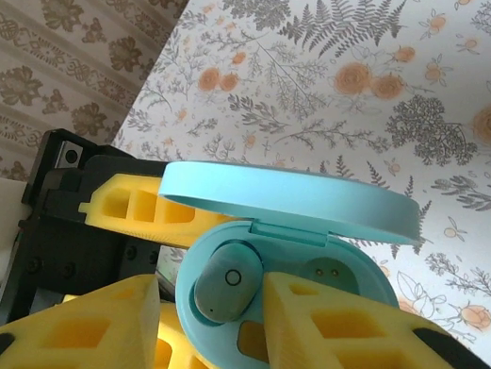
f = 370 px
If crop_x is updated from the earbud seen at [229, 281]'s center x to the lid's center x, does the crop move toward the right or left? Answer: right
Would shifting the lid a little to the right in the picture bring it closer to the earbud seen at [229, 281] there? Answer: no
